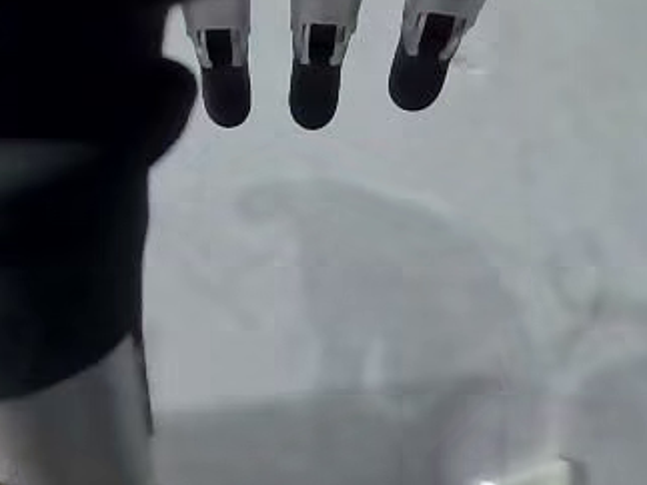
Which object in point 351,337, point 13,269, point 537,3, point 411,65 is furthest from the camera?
point 537,3

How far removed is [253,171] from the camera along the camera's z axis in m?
0.273

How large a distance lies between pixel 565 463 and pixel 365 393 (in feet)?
0.576

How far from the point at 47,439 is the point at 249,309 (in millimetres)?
203

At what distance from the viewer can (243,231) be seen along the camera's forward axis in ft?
0.877

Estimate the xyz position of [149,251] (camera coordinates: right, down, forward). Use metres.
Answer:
(-0.071, 0.004, 0.240)

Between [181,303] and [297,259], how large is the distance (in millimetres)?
63

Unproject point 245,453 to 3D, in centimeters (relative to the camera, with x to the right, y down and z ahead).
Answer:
(-3.4, 9.3, 26.0)

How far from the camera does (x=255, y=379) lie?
0.872 feet

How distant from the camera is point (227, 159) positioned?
26.5 cm

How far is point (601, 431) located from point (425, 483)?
16.5cm

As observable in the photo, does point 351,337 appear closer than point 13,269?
No

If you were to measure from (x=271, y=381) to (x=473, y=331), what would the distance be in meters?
0.139

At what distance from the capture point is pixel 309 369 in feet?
0.934

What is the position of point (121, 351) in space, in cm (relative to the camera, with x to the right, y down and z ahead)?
(-2.4, 1.3, 6.8)

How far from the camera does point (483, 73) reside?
1.236 ft

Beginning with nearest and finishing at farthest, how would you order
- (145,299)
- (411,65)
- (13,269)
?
(13,269), (411,65), (145,299)

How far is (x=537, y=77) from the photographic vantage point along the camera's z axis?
0.408 meters

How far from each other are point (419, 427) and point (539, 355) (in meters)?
0.109

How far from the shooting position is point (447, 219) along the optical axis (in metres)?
0.350

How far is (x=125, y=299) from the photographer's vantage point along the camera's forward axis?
2.64 inches

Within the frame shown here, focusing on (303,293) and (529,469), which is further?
(529,469)

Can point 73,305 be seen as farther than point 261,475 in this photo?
No
